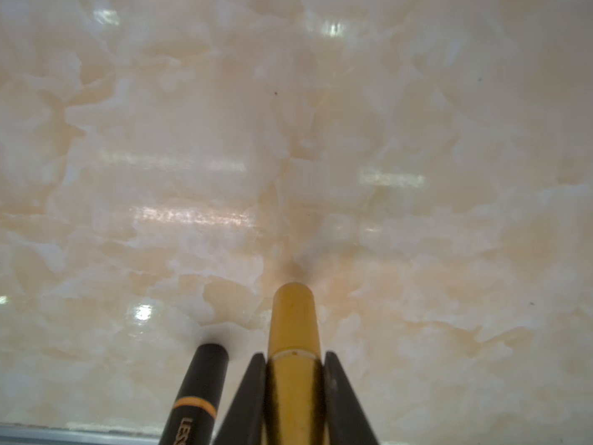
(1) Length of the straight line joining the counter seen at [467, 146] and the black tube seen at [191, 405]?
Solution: Best guess: 15.2 cm.
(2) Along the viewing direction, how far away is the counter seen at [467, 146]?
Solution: 10.8 cm from the camera.
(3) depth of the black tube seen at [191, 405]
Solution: It's roughly 12.3 cm from the lens.
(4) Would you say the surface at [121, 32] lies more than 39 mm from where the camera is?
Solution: Yes.
